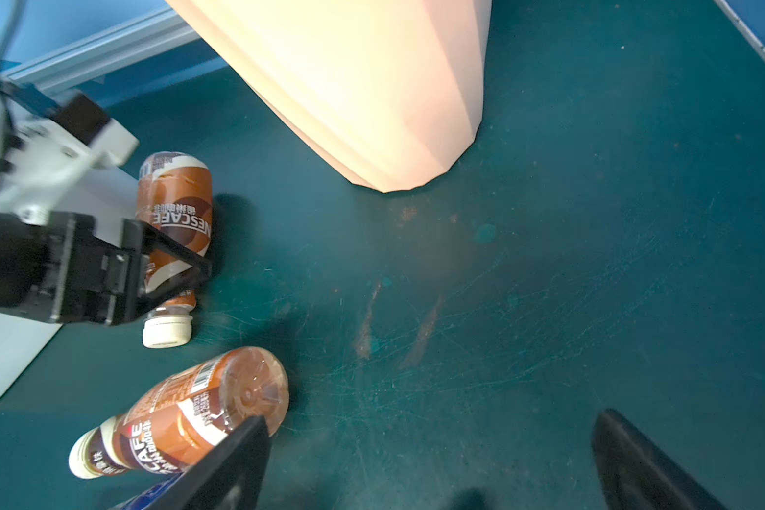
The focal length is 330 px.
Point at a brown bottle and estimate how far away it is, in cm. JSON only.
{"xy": [199, 404], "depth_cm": 18.6}
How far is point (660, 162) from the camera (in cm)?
24.3
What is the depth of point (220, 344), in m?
0.280
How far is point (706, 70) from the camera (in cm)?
26.4
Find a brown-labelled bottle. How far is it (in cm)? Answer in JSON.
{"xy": [173, 200], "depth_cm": 29.1}
